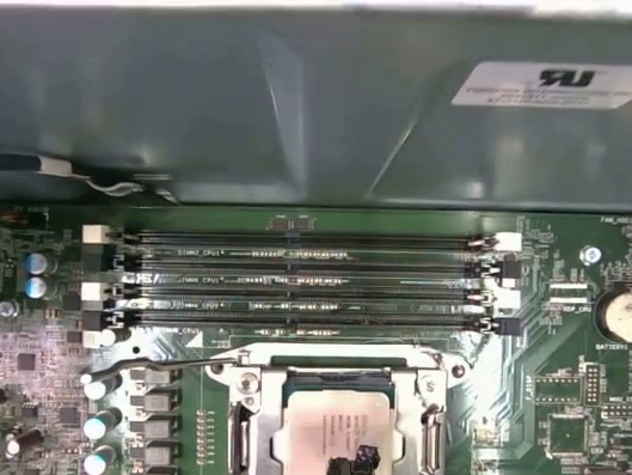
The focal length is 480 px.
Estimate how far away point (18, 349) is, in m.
0.184
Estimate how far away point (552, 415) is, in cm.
18.9
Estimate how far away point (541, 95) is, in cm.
7.9
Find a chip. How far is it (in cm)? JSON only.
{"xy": [329, 424], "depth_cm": 17.9}
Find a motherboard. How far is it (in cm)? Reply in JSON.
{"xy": [161, 367], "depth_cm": 18.0}
